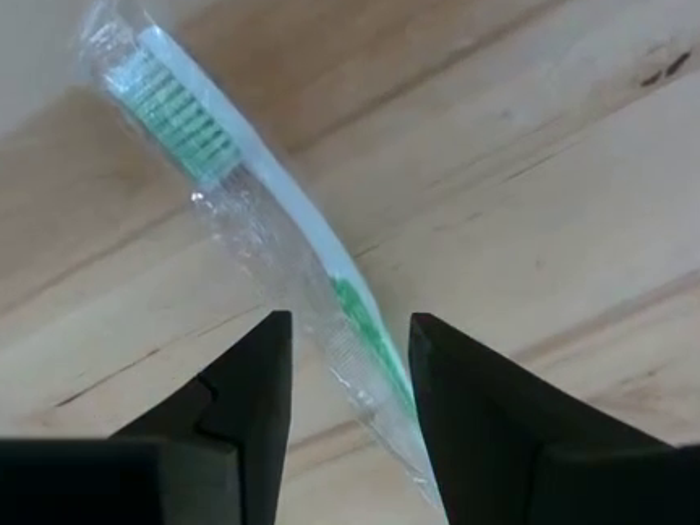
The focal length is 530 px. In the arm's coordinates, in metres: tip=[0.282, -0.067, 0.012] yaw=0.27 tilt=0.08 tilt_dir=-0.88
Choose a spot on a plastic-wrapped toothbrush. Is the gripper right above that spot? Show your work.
Plastic-wrapped toothbrush: pixel (266, 222)
Where the gripper would land: (341, 282)
Error right in the picture ≈ -0.018 m
Error up in the picture ≈ 0.015 m
Picture right, in the arm's axes = (cos(yaw), sin(yaw)) = (cos(0.27), sin(0.27)) = (0.964, 0.267)
Picture up, in the arm's axes = (-sin(yaw), cos(yaw)) = (-0.267, 0.964)
Move = error right · picture right + error up · picture up = -0.018 · (0.964, 0.267) + 0.015 · (-0.267, 0.964) = (-0.021, 0.010) m
New position = tip + move = (0.282, -0.067) + (-0.021, 0.010) = (0.261, -0.057) m
Length of the move = √((-0.021)² + 0.010²) = 0.023 m
Lined up (within 0.02 m)? 0.023 ≥ 0.02, so no
